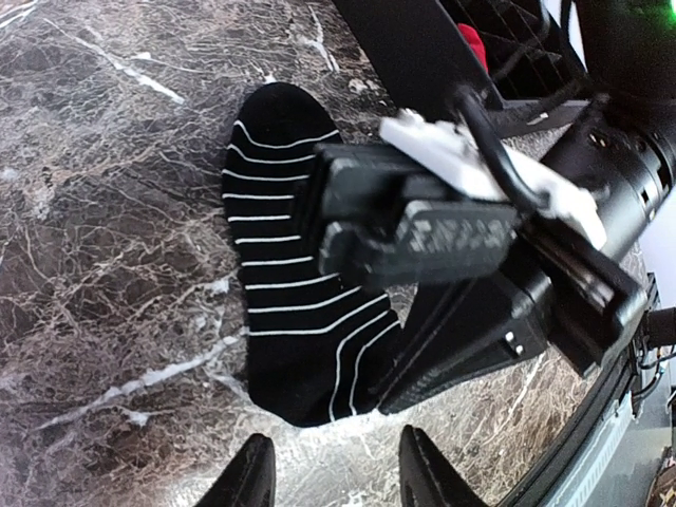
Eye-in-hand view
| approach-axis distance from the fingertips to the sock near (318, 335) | 8.5 centimeters. |
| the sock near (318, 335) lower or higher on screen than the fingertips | Higher. |
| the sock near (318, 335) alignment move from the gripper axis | 0.7 centimeters left, then 2.4 centimeters down. |
